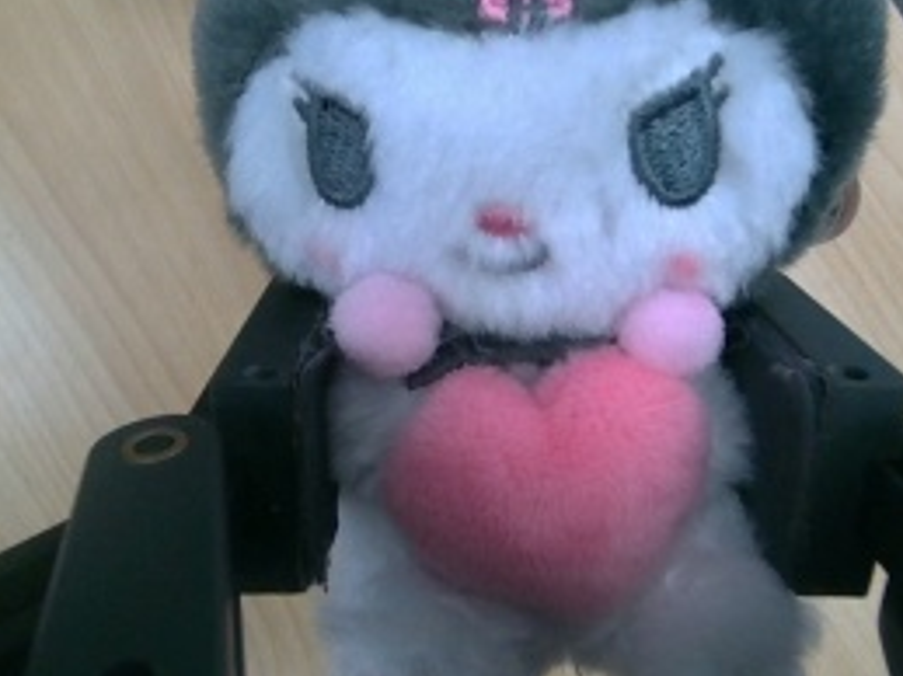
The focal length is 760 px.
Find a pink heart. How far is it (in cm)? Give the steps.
Pixel: (552, 479)
Edge pixels: (423, 407), (673, 532)
Span in the image = √((673 - 423)² + (532 - 407)²) = 280 px
True span ≈ 2.7 cm
Depth = focal length × true span / span in the image = 760 × 2.7 / 280 = 7.3 cm
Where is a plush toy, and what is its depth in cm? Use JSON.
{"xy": [510, 196], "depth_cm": 7.2}
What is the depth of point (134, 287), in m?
0.33
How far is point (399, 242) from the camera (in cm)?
7.5
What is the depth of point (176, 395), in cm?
32.6
